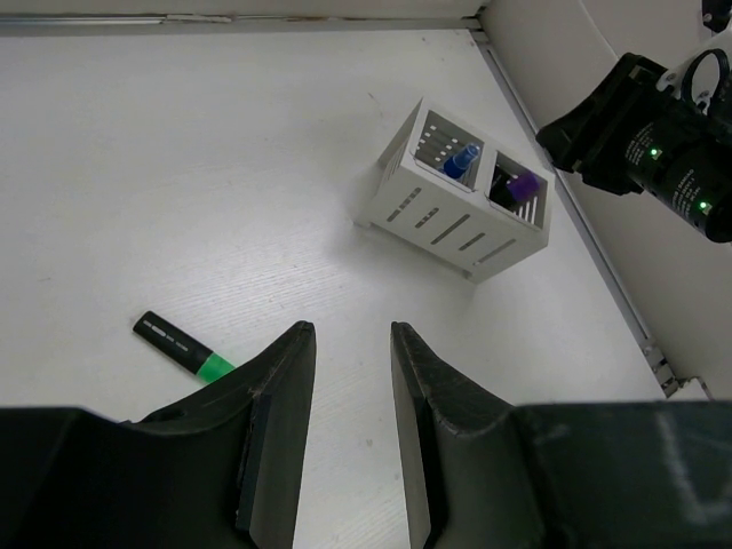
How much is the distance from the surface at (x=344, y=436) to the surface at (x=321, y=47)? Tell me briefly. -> Looks like 52.3 cm.
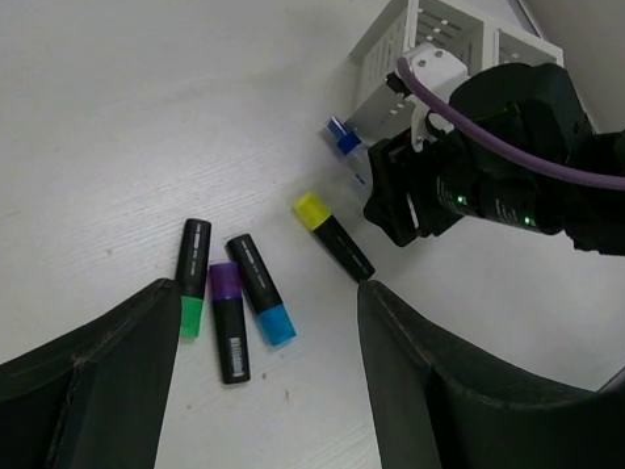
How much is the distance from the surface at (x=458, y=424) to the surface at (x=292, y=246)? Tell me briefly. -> Looks like 43.7 cm.
